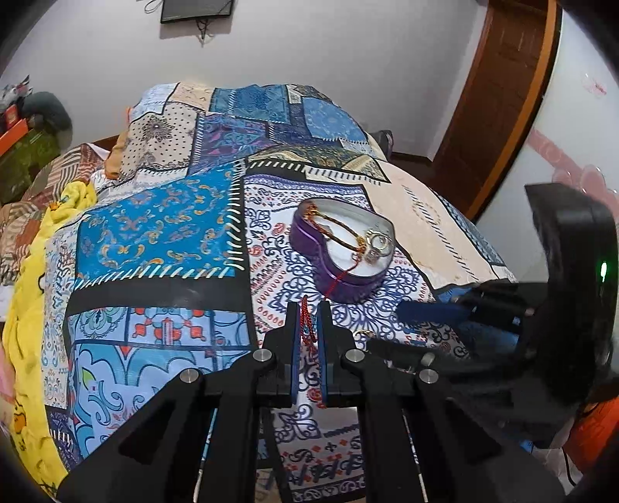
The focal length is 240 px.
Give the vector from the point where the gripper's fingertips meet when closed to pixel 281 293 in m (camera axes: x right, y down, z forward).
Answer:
(-0.024, 0.003, 0.067)

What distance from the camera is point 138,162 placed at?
40.8cm

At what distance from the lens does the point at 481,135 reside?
135.5 cm

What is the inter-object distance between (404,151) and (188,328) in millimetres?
2279

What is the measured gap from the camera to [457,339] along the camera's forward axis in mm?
168

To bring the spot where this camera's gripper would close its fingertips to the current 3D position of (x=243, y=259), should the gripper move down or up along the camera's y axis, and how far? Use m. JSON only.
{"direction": "up", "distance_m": 0.025}

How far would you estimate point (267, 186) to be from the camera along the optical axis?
274mm

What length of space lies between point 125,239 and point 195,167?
11.22 inches

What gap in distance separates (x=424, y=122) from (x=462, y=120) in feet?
1.173

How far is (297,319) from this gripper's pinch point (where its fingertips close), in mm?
23

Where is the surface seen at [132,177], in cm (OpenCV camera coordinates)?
(-38.6, -15.5, 39.2)

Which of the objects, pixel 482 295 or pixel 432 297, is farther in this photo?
pixel 432 297

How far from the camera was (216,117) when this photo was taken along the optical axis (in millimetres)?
538

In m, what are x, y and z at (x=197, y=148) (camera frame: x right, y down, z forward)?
(-0.268, -0.240, 0.486)

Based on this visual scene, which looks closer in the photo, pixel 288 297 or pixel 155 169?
pixel 288 297

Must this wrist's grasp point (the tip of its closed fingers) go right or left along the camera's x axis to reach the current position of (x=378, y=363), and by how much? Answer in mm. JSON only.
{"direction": "right", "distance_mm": 24}

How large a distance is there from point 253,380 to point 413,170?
2.263m

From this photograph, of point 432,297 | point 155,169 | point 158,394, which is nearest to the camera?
point 158,394

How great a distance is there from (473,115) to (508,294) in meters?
2.078

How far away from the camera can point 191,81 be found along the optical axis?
100.9cm

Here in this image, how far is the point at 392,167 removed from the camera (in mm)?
433

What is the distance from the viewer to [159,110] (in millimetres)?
462

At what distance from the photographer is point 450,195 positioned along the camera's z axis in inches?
69.12

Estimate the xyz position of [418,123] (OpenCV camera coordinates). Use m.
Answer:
(0.958, -1.114, 1.743)

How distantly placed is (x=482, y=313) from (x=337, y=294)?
11.6 cm

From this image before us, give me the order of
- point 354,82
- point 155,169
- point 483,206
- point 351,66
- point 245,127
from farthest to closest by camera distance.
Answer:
point 354,82, point 351,66, point 483,206, point 245,127, point 155,169

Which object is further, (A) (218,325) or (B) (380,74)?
(B) (380,74)
